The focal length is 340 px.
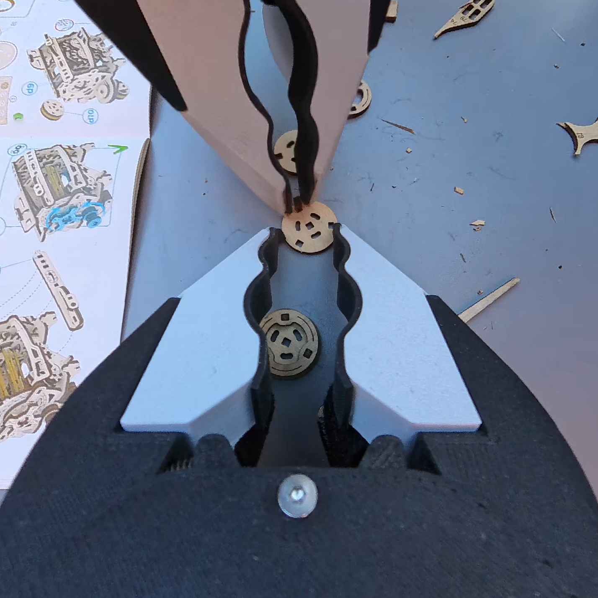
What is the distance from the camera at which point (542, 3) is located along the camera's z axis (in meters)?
0.175

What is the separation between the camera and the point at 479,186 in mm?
157

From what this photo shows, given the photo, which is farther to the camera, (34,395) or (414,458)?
(34,395)

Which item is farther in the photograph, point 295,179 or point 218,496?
point 295,179

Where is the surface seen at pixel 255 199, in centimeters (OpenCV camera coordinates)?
(-2.1, -4.9, 15.8)

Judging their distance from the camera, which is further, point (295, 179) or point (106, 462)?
point (295, 179)

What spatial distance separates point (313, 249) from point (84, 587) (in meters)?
0.123

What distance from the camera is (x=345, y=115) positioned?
114 mm

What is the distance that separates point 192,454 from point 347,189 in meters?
0.129

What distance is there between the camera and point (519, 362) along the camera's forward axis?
5.60 inches

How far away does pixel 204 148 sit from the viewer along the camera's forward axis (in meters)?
0.164

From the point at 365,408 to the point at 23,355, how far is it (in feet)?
0.485

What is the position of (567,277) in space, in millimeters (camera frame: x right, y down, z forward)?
(121, -11, 148)

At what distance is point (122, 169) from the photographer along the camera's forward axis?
15.6cm

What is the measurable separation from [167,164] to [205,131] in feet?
0.235

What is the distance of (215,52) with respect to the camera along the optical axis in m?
0.085

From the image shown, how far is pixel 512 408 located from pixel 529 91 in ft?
0.601

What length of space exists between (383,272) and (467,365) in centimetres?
3.7

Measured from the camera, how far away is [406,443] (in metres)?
0.067

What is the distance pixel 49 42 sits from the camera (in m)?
0.172

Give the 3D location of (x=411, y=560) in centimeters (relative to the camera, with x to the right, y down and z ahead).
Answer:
(1.5, 3.3, 4.8)
